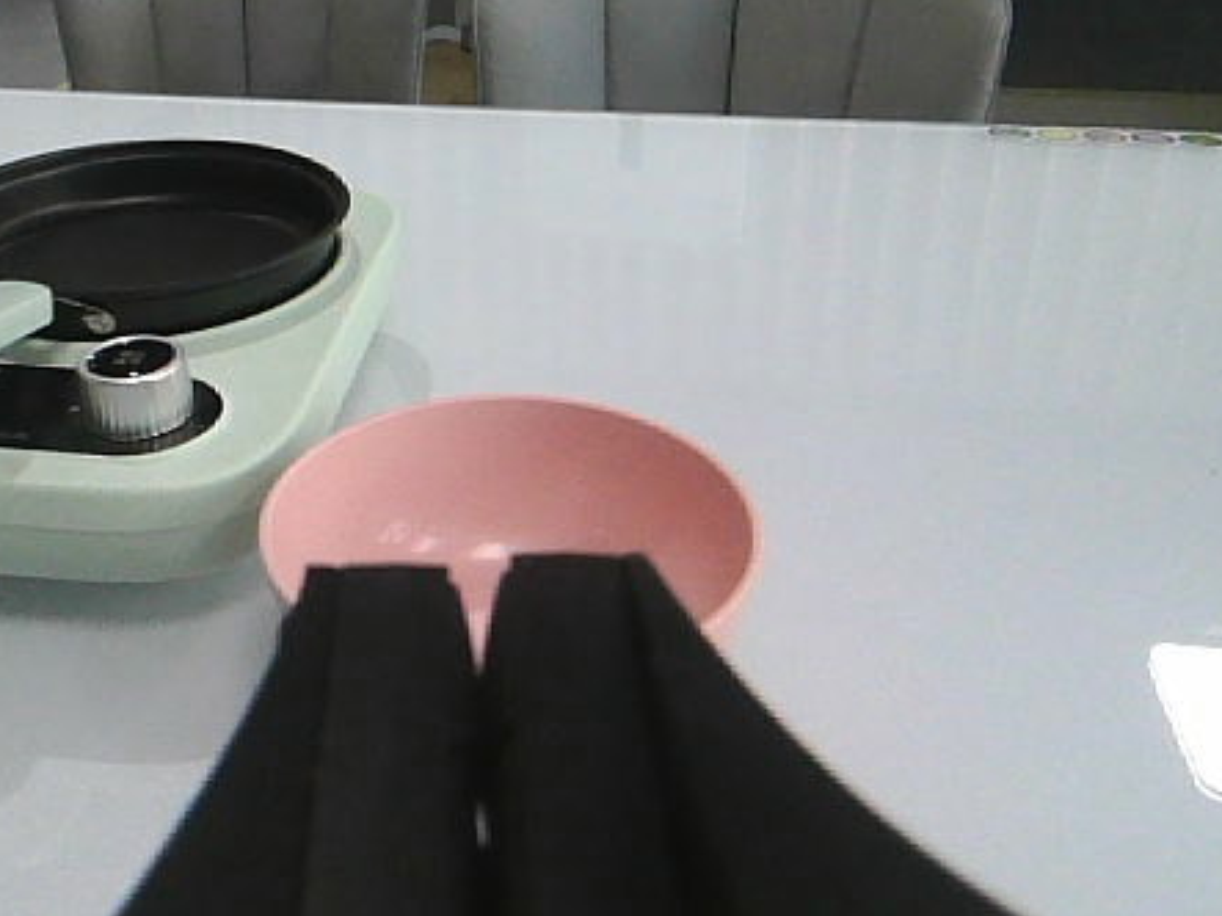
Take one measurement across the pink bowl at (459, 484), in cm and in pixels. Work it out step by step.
Physical size ≈ 13.1 cm
Opposite edges: (260, 522), (757, 522)
Size in the image = 757 − 260 = 497 px
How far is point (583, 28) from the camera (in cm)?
131.5
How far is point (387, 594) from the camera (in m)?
0.107
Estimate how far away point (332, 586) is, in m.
0.108
